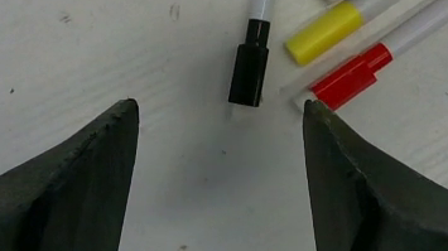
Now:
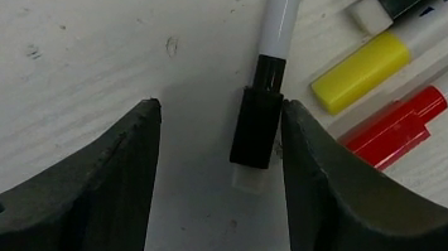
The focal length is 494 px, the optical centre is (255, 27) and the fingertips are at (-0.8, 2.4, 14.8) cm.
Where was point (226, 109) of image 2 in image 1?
[223, 61]
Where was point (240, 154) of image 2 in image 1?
[236, 96]
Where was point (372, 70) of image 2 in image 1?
[332, 29]
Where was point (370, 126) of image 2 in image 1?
[329, 74]
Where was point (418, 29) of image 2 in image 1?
out of view
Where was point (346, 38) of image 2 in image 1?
[313, 5]
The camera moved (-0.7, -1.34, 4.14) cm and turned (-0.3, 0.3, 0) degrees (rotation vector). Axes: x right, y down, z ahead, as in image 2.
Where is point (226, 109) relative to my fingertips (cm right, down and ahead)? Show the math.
In image 1: (223, 61)
Lens distortion: small
Without the rotation = (223, 61) rotated by (0.3, -0.3, 0) degrees = (220, 58)
Disparity in y = 58 - 109 = -51 px
Pixels from centre = 58 - 27 = 31 px
Depth = (focal length * move down - pixels from centre * move ahead) / disparity = (494 * (-1.34) - 31 * 4.14) / (-51) = (-661.96 - 128.34) / (-51) = -790.3 / (-51) = 15.5 cm
Right of the camera = (x - centre x) * depth / focal length = (226 - 255) * 15.5 / 494 = -0.9 cm
Down from the camera = (y - centre y) * depth / focal length = (109 - 27) * 15.5 / 494 = 2.6 cm
From the fingertips = (right, down, depth) - fingertips = (-0.9, 2.6, 15.5) - (-0.8, 2.4, 14.8) = (-0.1, 0.2, 0.7) cm
Would closing now pinch that exact spot? yes
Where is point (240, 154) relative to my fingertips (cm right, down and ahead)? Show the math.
In image 1: (236, 96)
Lens distortion: small
Without the rotation = (236, 96) rotated by (0.3, -0.3, 0) degrees = (233, 93)
Disparity in y = 93 - 154 = -61 px
Pixels from centre = 93 - 27 = 66 px
Depth = (focal length * move down - pixels from centre * move ahead) / disparity = (494 * (-1.34) - 66 * 4.14) / (-61) = (-661.96 - 273.24) / (-61) = -935.2 / (-61) = 15.3 cm
Right of the camera = (x - centre x) * depth / focal length = (240 - 255) * 15.3 / 494 = -0.5 cm
Down from the camera = (y - centre y) * depth / focal length = (154 - 27) * 15.3 / 494 = 3.9 cm
From the fingertips = (right, down, depth) - fingertips = (-0.5, 3.9, 15.3) - (-0.8, 2.4, 14.8) = (0.3, 1.5, 0.5) cm
Would closing now pinch that exact spot? maybe
